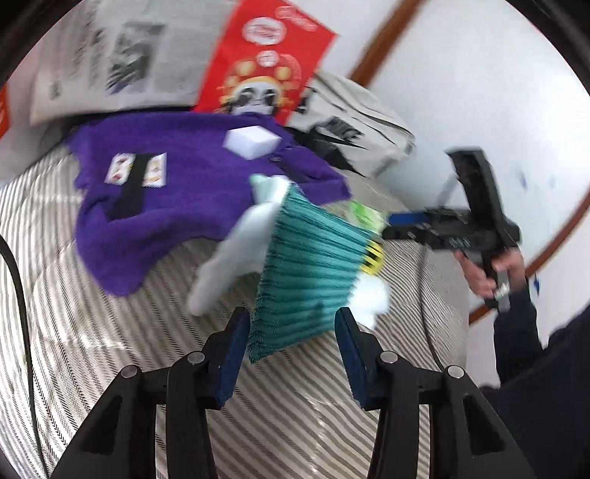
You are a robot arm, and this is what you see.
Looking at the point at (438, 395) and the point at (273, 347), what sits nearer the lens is the point at (438, 395).
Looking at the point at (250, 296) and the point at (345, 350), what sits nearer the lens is the point at (345, 350).
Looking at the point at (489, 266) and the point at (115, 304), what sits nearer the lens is the point at (115, 304).
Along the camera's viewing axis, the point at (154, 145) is ten inches out.
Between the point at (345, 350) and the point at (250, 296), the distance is four inches.
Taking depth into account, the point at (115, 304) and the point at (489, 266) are fifteen inches apart.
